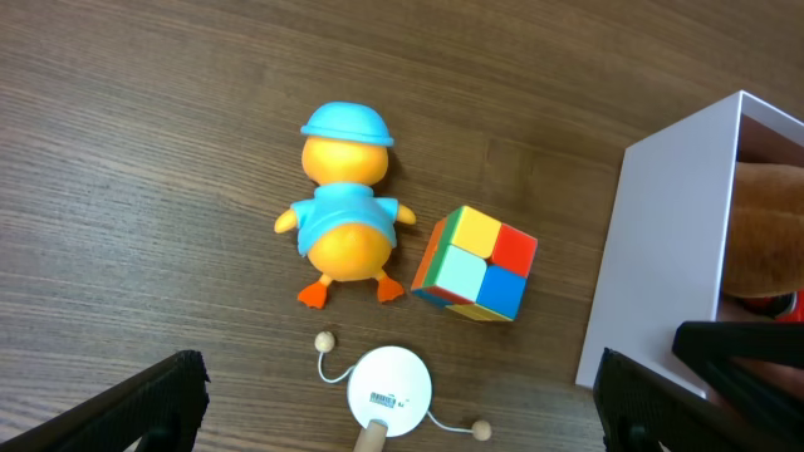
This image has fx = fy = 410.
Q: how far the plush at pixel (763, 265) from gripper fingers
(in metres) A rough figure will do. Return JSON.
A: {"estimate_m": 0.28}
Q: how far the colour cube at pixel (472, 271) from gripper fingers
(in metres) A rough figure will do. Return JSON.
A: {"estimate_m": 0.13}
